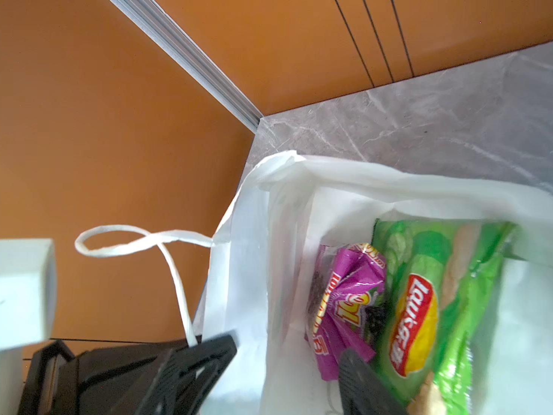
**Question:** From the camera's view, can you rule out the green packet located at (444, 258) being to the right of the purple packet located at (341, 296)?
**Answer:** no

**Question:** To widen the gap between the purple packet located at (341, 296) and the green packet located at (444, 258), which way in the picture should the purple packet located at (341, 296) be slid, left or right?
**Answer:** left

